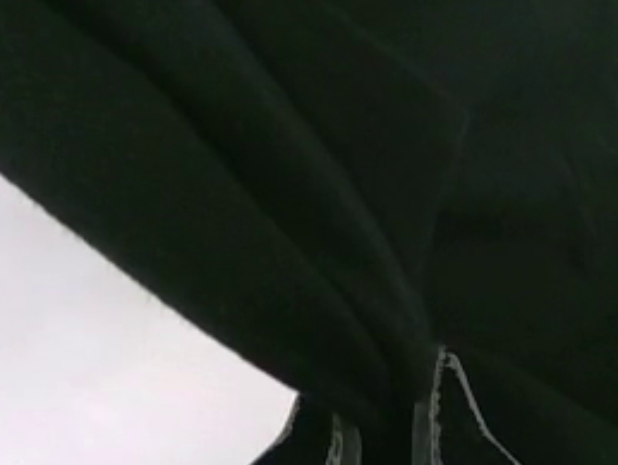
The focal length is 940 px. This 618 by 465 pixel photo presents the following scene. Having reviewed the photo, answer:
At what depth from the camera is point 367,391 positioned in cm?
12.4

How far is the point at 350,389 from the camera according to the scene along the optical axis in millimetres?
124

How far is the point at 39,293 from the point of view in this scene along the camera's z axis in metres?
0.437

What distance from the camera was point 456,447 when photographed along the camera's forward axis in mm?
101

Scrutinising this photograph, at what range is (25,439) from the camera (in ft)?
1.403

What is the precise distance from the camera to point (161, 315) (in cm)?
47.6

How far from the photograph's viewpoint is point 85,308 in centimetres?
45.0

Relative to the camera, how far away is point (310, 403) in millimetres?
121
